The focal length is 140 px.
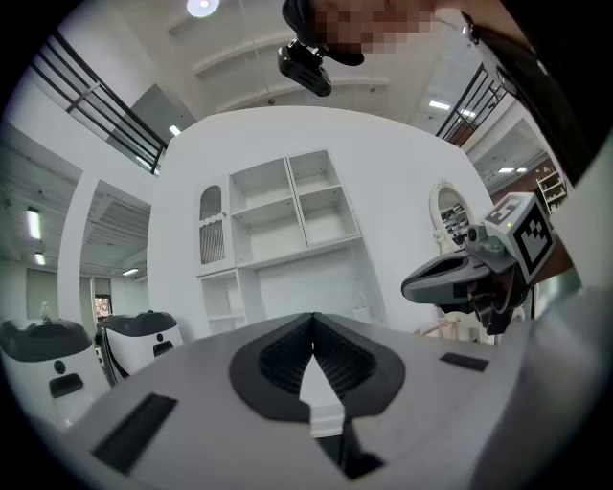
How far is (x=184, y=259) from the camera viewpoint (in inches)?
41.70

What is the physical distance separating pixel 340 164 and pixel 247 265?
106.8 centimetres

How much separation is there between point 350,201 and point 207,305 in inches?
40.89

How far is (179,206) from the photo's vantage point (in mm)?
1176

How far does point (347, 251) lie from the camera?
97.5cm

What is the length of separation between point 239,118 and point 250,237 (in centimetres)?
166.3

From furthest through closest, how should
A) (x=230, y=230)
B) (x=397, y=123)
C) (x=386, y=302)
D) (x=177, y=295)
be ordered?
(x=397, y=123) → (x=177, y=295) → (x=386, y=302) → (x=230, y=230)

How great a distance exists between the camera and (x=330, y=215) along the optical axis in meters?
1.009

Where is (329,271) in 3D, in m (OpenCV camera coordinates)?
(0.134, 0.179, 0.957)

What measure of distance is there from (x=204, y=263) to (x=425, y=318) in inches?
61.16

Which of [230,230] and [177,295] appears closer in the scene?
[230,230]

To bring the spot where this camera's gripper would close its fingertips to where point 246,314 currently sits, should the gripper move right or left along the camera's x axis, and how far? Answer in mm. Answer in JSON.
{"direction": "left", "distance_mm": 342}

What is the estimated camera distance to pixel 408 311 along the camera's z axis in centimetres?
86.5

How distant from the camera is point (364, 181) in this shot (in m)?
1.081

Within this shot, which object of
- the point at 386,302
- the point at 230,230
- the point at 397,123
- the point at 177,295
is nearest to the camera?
the point at 230,230

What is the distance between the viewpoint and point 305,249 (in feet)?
2.431

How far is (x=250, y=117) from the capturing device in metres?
1.365

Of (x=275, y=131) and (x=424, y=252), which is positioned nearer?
(x=424, y=252)

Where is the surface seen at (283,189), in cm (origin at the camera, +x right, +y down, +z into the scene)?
(-20.3, -43.6, 108.0)

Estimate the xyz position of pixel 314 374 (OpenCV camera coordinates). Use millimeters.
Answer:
(39, 912, 813)

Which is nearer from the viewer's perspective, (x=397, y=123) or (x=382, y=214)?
(x=382, y=214)

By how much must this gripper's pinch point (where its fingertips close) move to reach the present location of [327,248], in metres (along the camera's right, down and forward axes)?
(0.093, -0.033, 0.699)

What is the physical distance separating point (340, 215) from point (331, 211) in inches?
2.75

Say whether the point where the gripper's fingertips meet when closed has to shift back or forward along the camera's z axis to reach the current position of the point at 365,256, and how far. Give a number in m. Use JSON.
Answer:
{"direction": "forward", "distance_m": 0.663}

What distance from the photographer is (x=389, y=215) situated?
1.015 meters

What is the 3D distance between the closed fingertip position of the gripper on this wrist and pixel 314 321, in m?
0.010

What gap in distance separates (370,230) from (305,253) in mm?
530
